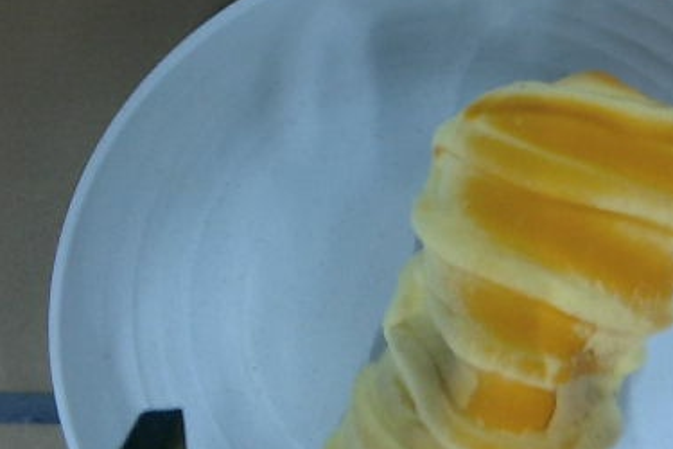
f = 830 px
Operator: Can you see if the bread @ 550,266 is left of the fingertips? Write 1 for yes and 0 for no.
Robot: 0
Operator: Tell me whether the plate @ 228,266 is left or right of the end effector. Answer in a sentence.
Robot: From the hand's current position, the plate @ 228,266 is to the left.
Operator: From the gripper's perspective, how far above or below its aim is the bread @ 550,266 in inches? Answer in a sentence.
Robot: In the gripper frame, the bread @ 550,266's up/down displacement from the approach line is 1.2 inches up.
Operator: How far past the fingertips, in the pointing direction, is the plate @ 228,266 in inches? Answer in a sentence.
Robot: In the pointing direction, the distance still to close between the jaws and the plate @ 228,266 is 2.2 inches.
